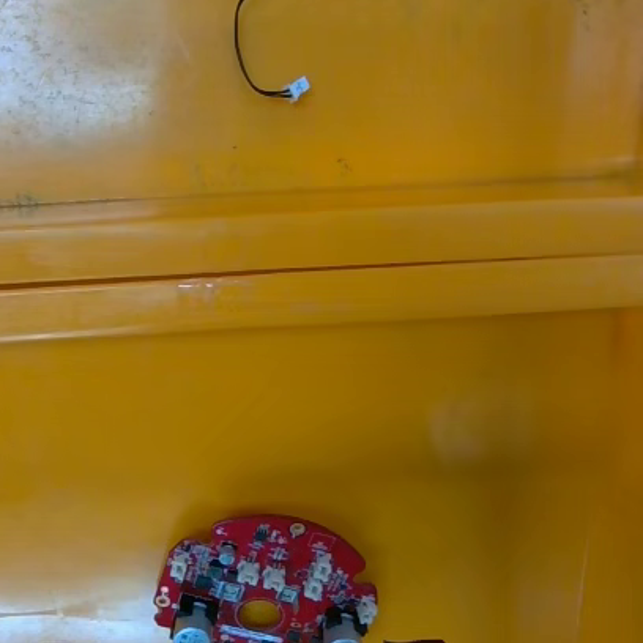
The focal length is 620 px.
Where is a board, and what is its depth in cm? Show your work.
Location: (262, 612)
Edge pixels: (155, 594), (375, 594)
Size in pixels = 375 - 155 = 220 px
Actual size ≈ 9.3 cm
Depth = focal length × actual size / size in pixels = 620 × 9.3 / 220 = 26.2 cm
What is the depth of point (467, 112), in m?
0.219
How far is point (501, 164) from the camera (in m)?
0.224
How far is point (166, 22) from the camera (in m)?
0.208
